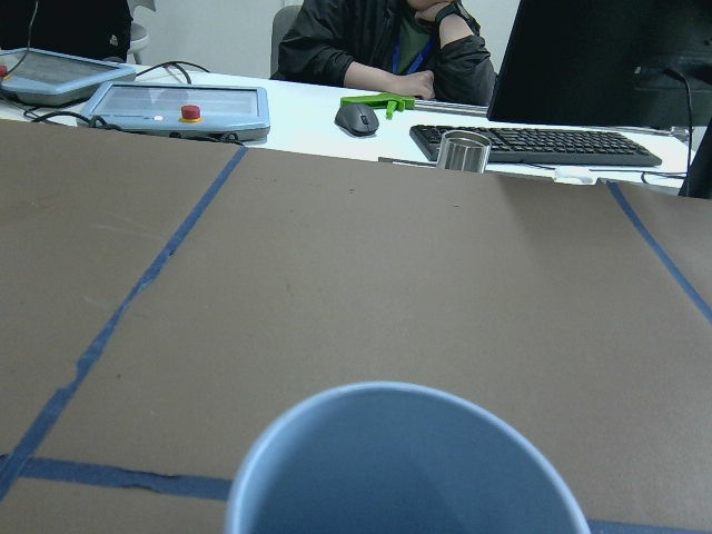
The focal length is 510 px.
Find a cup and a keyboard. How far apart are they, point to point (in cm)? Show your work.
Cup: pixel (463, 149), depth ≈ 58.4 cm
Keyboard: pixel (515, 145), depth ≈ 90.6 cm
Gap across the image ≈ 17.7 cm
Depth gap = 90.6 - 58.4 = 32.2 cm
Total distance = √(gap across the image² + depth gap²) = √(17.7² + 32.2²) = 36.7 cm
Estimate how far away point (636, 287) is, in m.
0.40
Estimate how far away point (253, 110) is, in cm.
88.8
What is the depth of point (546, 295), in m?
0.38
